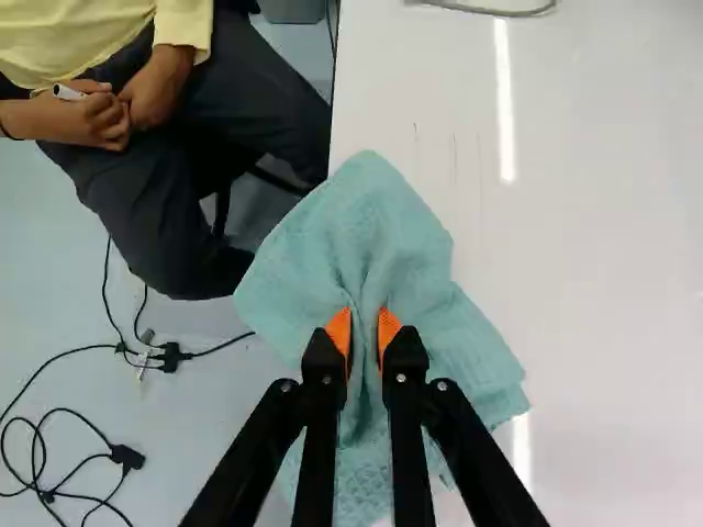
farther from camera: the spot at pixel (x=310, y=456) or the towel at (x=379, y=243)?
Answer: The towel at (x=379, y=243).
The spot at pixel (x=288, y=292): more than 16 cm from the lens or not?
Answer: Yes.
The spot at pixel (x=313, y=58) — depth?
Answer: 122.4 cm.
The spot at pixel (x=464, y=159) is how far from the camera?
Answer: 24.0 cm.
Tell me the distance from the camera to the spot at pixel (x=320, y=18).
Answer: 123.0 cm.
